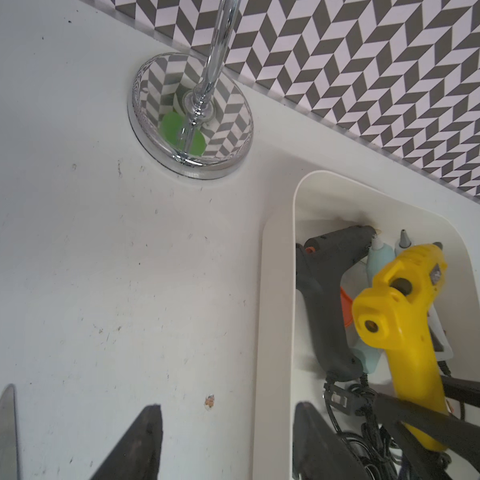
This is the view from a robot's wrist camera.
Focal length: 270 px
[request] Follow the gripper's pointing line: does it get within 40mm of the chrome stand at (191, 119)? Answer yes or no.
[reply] no
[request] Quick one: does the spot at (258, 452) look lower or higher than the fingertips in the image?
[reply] lower
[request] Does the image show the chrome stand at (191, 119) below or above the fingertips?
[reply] above
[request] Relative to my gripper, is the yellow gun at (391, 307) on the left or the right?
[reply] right
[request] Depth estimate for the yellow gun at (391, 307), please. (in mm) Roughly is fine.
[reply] about 179mm
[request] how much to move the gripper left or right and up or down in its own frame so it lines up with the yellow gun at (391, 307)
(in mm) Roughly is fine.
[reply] right 125mm and down 26mm
